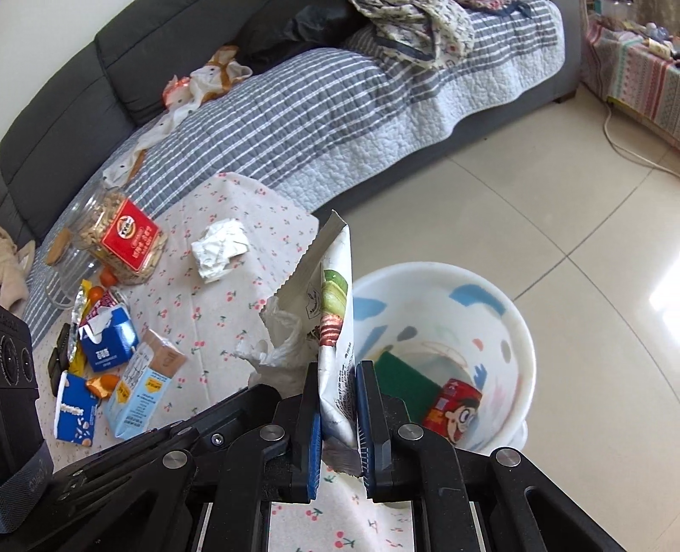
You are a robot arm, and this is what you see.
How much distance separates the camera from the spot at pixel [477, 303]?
Approximately 254 millimeters

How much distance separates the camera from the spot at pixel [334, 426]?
Approximately 96 millimeters

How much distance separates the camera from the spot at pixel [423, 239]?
Approximately 667 millimeters

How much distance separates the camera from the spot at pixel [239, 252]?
Approximately 339 millimeters

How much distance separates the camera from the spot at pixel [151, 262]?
Approximately 387 millimeters

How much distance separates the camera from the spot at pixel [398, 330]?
Approximately 325 millimeters

